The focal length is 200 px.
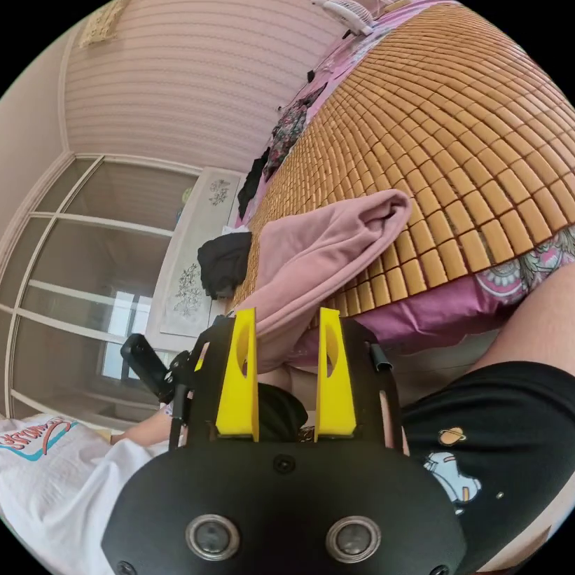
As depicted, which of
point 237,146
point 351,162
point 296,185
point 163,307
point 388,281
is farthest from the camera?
point 237,146

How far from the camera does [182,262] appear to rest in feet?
4.877

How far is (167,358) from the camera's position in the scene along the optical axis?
4.145ft

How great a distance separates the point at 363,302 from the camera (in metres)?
0.276

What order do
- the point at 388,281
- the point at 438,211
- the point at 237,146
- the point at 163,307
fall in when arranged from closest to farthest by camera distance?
the point at 438,211, the point at 388,281, the point at 163,307, the point at 237,146

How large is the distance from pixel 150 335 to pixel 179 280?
0.479 m

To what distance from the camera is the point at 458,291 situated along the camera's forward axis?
0.543ft

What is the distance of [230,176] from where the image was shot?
6.617 ft

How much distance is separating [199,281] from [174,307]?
0.288 m

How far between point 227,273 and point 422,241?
1.062m

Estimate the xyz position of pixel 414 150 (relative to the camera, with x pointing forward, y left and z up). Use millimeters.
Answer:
(223, -192, 213)

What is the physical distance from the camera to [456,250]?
6.49 inches

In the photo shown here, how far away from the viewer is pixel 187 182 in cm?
203.9

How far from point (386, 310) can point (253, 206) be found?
1.367m

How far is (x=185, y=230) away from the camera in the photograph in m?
1.604

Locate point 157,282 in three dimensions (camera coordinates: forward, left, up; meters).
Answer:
(1.357, 1.022, 0.060)

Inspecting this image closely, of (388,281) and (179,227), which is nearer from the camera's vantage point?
(388,281)

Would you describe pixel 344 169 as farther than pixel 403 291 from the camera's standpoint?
Yes

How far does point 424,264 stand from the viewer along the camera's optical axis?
0.656 ft

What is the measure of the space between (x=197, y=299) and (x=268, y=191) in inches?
37.15

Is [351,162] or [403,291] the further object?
[351,162]

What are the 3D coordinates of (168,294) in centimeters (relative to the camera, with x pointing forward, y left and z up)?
(135.4, 92.0, -3.7)

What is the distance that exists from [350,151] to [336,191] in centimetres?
11.1
